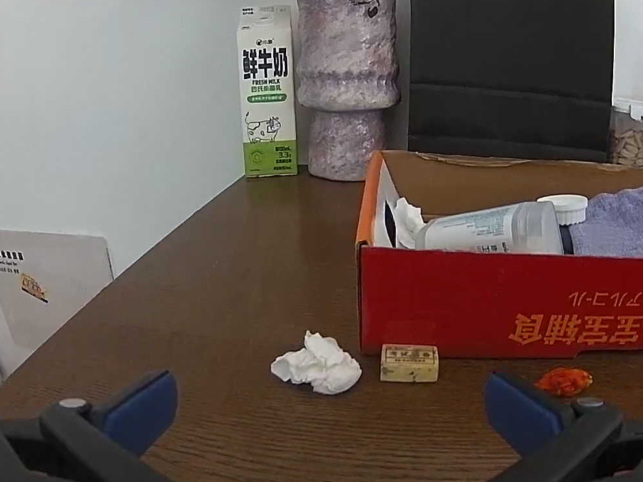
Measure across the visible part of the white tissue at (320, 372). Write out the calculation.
True size ≈ 3.2 cm
Opposite edges: (297, 350), (340, 392)
Size in the image = √((340 − 297)² + (392 − 350)²) = 60 px
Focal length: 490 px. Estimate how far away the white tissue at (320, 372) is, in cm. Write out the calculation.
Depth = focal length × true size ÷ size in the image = 490 × 3.2 ÷ 60 = 26.1 cm
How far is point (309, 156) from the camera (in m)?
0.642
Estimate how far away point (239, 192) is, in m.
0.594
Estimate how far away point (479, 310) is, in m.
0.255
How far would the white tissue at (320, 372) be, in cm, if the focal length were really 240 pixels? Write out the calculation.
Depth = focal length × true size ÷ size in the image = 240 × 3.2 ÷ 60 = 12.8 cm
